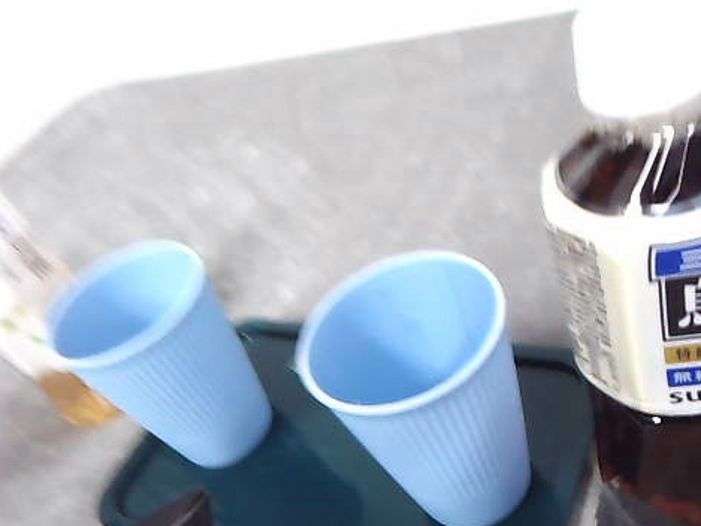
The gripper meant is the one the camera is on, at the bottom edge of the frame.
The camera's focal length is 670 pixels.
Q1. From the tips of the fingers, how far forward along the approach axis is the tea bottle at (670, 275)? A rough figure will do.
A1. 6cm from the fingertips.

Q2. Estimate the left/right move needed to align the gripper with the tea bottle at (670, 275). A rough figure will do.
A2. For the tea bottle at (670, 275): 7cm to the right.

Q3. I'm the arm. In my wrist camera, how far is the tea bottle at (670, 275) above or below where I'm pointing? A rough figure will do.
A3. That's 3cm up, gripper frame.

